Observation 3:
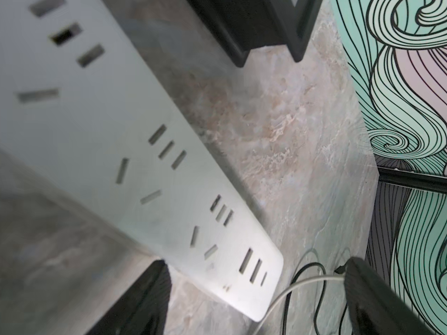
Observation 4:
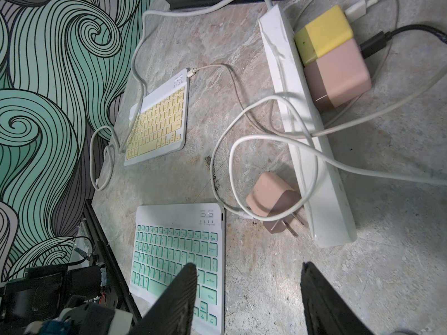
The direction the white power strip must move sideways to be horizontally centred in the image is left.
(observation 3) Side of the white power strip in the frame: left.
